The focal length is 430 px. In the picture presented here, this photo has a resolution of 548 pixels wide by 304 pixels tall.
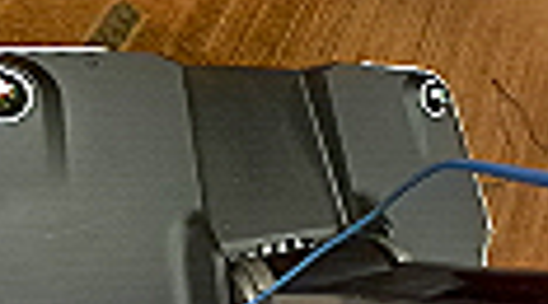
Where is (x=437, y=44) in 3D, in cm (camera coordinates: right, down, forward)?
(38.4, -25.2, 99.0)

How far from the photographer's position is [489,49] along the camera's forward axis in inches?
41.09

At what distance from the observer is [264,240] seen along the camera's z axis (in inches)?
18.84

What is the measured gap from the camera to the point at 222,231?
46.3cm

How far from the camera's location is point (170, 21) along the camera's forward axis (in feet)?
2.634

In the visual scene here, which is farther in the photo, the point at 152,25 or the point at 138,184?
the point at 152,25

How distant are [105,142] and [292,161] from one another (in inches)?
8.67

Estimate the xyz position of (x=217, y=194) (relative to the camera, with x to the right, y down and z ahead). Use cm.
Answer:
(-6.3, 4.8, 48.1)

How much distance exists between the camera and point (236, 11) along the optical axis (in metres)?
0.860

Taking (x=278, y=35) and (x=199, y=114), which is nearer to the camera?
(x=199, y=114)

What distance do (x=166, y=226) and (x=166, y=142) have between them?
0.088 meters

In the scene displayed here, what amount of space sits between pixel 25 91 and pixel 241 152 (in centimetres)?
22.4

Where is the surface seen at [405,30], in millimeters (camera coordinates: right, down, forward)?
(296, -274, 960)

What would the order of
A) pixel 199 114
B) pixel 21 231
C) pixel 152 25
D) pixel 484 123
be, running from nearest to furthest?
pixel 21 231 < pixel 199 114 < pixel 152 25 < pixel 484 123

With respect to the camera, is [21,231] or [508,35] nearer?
[21,231]

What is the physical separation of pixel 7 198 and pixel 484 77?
3.271 ft

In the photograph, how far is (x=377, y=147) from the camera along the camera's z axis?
56.4cm

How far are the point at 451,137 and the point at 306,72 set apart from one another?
24.0 centimetres

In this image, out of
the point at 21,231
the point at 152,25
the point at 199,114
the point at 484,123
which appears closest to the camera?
the point at 21,231

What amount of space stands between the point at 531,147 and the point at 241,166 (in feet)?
2.941

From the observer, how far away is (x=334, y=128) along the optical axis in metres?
0.552

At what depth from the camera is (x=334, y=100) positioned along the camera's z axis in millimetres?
562

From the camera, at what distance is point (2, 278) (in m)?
0.367
